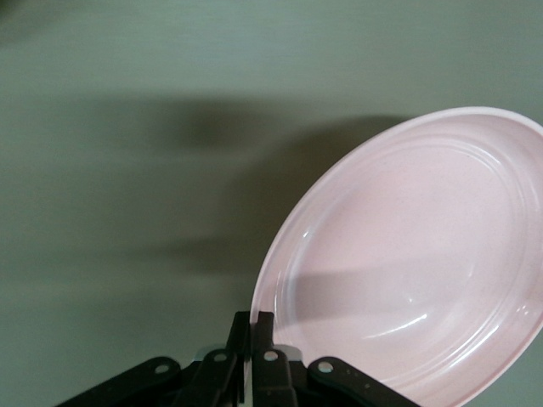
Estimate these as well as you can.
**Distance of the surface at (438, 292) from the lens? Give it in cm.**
17.7

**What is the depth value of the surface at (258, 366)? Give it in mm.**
111

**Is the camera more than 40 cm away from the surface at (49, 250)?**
nope

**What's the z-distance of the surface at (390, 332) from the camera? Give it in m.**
0.181

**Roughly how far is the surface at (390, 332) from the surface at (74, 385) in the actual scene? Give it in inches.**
10.4

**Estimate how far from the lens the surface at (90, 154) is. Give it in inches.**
8.1

